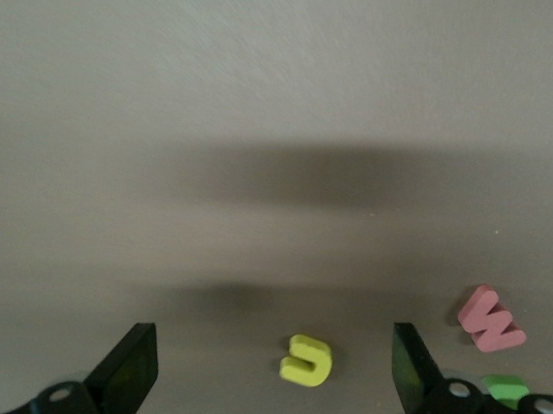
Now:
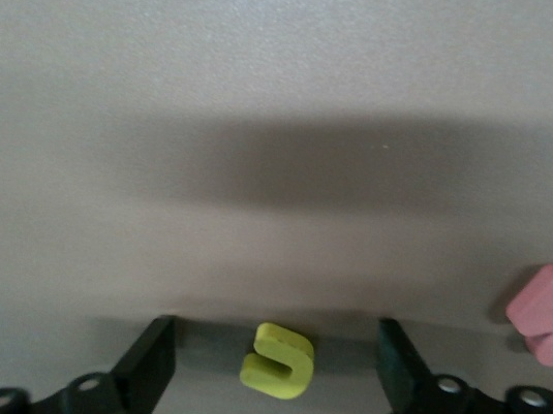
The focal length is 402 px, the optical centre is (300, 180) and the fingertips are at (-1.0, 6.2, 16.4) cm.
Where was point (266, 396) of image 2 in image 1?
[297, 385]
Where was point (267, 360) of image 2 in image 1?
[298, 360]
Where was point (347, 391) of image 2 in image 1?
[354, 378]
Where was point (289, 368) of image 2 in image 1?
[314, 364]
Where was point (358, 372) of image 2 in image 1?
[361, 364]
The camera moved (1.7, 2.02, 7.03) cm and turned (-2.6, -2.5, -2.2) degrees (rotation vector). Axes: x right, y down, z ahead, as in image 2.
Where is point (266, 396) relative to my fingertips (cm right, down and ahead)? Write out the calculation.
Same point in image 1: (297, 385)
Lens distortion: small
With the camera's turn undone = (297, 385) rotated by (2.6, 2.5, 2.2) degrees = (307, 363)
Shift in x = 307 - 266 = 41 px
Pixels from centre = 307 - 300 = 7 px
Depth = (focal length * move right - pixels from centre * move ahead) / shift = (402 * 1.7 - 7 * 7.03) / 41 = (683.4 - 49.21) / 41 = 634.19 / 41 = 15.5 cm
Right of the camera: about -1.4 cm
Down from the camera: about 8.5 cm
From the fingertips = (right, down, depth) - fingertips = (-1.4, 8.5, 15.5) - (-1.0, 6.2, 16.4) = (-0.4, 2.3, -0.9) cm
Between the fingers? no
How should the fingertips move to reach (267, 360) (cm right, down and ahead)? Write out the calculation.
Same point in image 1: (298, 360)
Lens distortion: small
With the camera's turn undone = (298, 360) rotated by (2.6, 2.5, 2.2) degrees = (309, 339)
Shift in x = 309 - 267 = 42 px
Pixels from centre = 309 - 300 = 9 px
Depth = (focal length * move right - pixels from centre * move ahead) / shift = (402 * 1.7 - 9 * 7.03) / 42 = (683.4 - 63.27) / 42 = 620.13 / 42 = 14.8 cm
Right of the camera = (x - centre x) * depth / focal length = (267 - 300) * 14.8 / 402 = -1.2 cm
Down from the camera = (y - centre y) * depth / focal length = (360 - 180) * 14.8 / 402 = 6.6 cm
From the fingertips = (right, down, depth) - fingertips = (-1.2, 6.6, 14.8) - (-1.0, 6.2, 16.4) = (-0.2, 0.4, -1.6) cm
Between the fingers? yes
